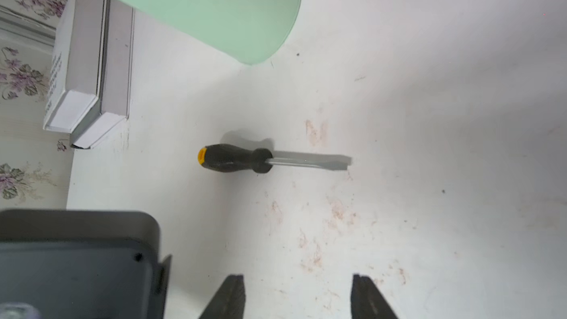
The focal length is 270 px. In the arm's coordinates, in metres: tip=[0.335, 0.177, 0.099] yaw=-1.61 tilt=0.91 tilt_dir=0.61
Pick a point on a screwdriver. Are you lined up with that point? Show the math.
Screwdriver: pixel (227, 158)
Spot straight below the gripper: (388, 251)
Error right in the picture ≈ -0.134 m
Error up in the picture ≈ 0.062 m
Picture right, in the arm's axes = (cos(yaw), sin(yaw)) = (cos(-1.61), sin(-1.61)) = (-0.039, -0.999)
Picture up, in the arm's axes = (-sin(yaw), cos(yaw)) = (0.999, -0.039)
Move = error right * picture right + error up * picture up = -0.134 * (-0.039, -0.999) + 0.062 * (0.999, -0.039) = (0.067, 0.131) m
Target = tip + move = (0.335, 0.177) + (0.067, 0.131) = (0.402, 0.308) m
Distance to move = sqrt(0.067^2 + 0.131^2) = 0.147 m
Lined up (within 0.02 m)? 0.147 >= 0.02, so no
